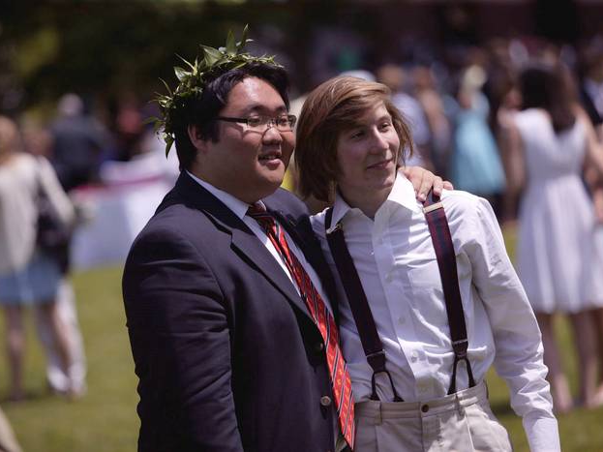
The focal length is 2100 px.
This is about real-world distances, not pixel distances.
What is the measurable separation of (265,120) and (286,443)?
974 millimetres

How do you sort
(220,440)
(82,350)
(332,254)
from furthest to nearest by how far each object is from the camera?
(82,350) → (332,254) → (220,440)

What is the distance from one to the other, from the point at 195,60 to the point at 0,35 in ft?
83.2

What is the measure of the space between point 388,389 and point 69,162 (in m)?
24.0

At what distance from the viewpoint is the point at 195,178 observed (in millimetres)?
6361

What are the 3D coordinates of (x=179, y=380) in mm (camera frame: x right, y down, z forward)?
(-327, 415, 5631)

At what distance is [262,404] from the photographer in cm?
587

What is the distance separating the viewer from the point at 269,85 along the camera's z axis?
634 cm

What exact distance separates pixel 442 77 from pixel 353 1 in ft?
11.3

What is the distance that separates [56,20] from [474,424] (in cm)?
2905

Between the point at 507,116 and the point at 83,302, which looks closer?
the point at 507,116

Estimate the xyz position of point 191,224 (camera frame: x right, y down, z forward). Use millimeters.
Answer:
(-312, -5, 5947)

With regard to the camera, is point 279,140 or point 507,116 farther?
point 507,116

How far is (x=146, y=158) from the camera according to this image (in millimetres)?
33016

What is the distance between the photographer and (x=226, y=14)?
3527cm

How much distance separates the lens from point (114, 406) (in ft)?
53.8

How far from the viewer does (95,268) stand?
3054cm

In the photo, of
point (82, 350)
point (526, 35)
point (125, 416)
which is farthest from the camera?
point (526, 35)

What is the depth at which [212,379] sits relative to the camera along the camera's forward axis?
562 cm

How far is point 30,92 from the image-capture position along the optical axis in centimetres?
3784

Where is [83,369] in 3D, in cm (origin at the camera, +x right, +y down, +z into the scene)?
(-188, 124, 1818)

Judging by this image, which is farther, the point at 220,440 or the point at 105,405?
the point at 105,405

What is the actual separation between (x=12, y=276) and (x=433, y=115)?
13.8 m
